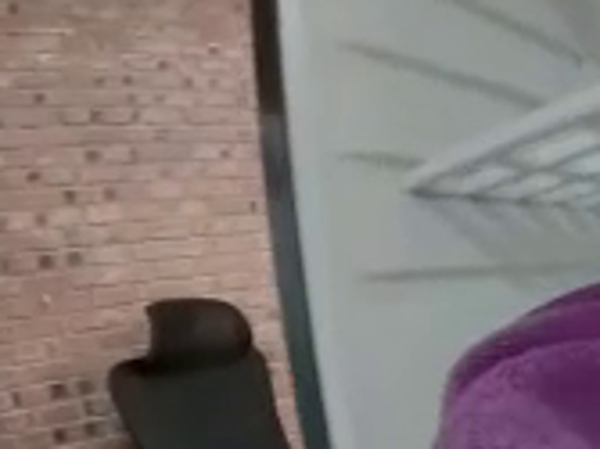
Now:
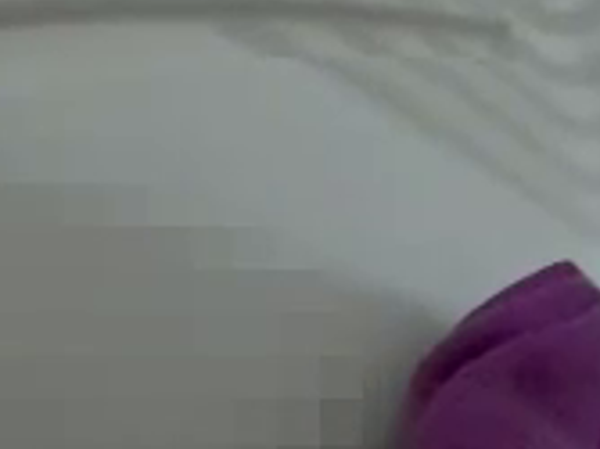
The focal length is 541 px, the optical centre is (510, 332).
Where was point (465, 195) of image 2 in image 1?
hidden
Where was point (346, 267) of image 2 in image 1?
hidden
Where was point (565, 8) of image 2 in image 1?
out of view
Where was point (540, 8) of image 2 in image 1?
out of view
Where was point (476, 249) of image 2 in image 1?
hidden
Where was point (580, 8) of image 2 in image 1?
out of view
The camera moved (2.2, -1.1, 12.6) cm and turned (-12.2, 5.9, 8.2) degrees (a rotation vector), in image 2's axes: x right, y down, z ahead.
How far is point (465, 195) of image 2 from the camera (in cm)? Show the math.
In image 1: hidden, so can't triangulate
Depth ≈ 13.6 cm
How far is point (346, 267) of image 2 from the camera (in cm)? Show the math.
In image 1: hidden, so can't triangulate
Depth ≈ 10.6 cm
